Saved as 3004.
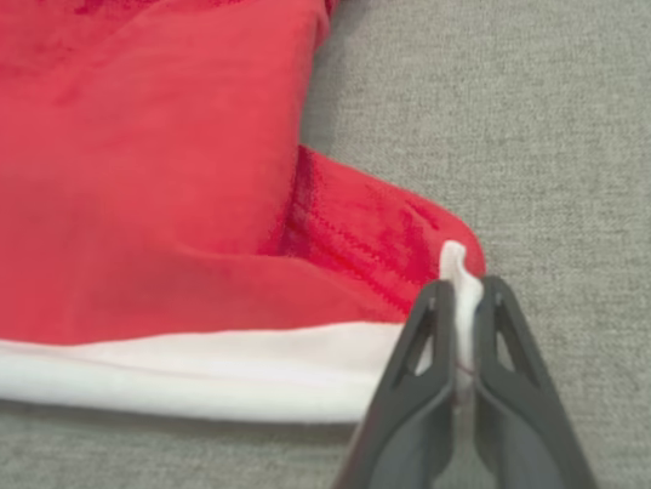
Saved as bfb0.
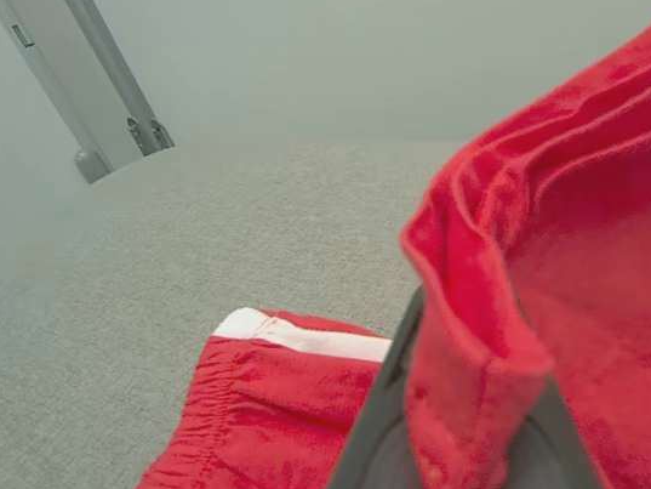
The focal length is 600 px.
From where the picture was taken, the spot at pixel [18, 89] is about 106 cm away.
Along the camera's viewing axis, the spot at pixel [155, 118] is 121 cm out.
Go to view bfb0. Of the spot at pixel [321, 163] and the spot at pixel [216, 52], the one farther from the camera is the spot at pixel [216, 52].
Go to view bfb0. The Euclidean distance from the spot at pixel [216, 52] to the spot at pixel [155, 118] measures 29 cm.
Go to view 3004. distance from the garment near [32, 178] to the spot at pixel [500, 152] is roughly 12 cm
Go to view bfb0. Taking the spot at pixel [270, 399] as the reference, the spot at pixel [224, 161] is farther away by 34 cm.
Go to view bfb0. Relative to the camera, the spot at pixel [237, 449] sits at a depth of 20 cm.
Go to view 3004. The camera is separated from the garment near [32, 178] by 16 cm.
